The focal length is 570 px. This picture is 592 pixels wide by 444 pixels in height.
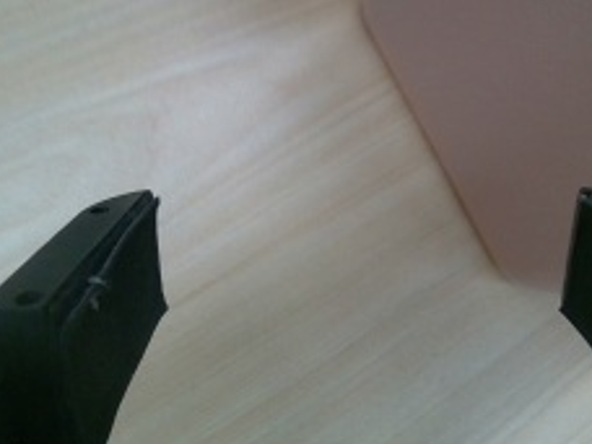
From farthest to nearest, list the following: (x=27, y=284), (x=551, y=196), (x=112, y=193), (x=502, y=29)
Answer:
(x=112, y=193)
(x=551, y=196)
(x=502, y=29)
(x=27, y=284)

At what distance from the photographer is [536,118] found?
0.527 feet

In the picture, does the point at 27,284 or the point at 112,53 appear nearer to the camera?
the point at 27,284

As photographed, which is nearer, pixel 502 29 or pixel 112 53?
pixel 502 29

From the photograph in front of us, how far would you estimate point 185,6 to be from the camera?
0.676 ft

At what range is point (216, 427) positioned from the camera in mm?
200

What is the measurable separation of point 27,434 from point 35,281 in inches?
0.71

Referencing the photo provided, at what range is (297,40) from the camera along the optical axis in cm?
21.5

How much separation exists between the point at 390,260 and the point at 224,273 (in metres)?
0.064

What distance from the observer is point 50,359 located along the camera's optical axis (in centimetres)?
6.6

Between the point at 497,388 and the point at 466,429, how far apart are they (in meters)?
0.021

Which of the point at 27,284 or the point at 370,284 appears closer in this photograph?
the point at 27,284

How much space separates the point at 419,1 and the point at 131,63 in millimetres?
103

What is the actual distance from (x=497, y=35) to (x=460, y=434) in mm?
150

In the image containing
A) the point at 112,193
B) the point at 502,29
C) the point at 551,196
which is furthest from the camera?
the point at 112,193

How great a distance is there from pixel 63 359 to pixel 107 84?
5.98 inches

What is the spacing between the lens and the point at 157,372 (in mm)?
197

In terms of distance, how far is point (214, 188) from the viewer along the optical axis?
20.5cm

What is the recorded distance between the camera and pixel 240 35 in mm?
210

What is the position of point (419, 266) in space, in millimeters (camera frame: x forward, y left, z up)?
(221, -48, -17)

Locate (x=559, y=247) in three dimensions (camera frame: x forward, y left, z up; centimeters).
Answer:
(18.6, -8.8, -0.9)

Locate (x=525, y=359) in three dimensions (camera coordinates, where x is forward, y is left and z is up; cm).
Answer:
(22.9, -9.3, -5.6)

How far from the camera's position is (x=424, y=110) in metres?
0.213
